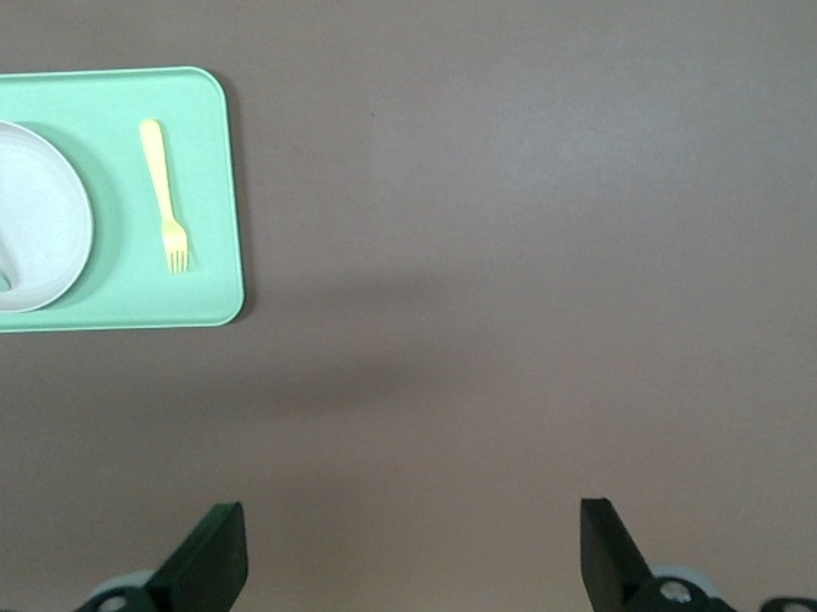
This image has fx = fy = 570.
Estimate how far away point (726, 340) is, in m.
0.607
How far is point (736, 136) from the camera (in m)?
0.572
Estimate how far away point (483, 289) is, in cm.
60.5
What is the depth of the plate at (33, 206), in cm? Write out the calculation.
Physical size ≈ 18.4 cm
Edges: (34, 133), (34, 309)
Size in pixels = 309 − 133 = 176 px
Distance from the camera = focal length × physical size / size in pixels = 570 × 18.4 / 176 = 59.6 cm
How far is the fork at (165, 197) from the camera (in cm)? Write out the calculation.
Physical size ≈ 15.8 cm
Edges: (149, 120), (181, 271)
Size in pixels = √((181 − 149)² + (271 − 120)²) = 154 px
Distance from the camera = focal length × physical size / size in pixels = 570 × 15.8 / 154 = 58.5 cm
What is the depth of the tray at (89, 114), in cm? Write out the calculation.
Physical size ≈ 26.8 cm
Edges: (103, 71), (110, 328)
Size in pixels = √((110 − 103)² + (328 − 71)²) = 257 px
Distance from the camera = focal length × physical size / size in pixels = 570 × 26.8 / 257 = 59.4 cm
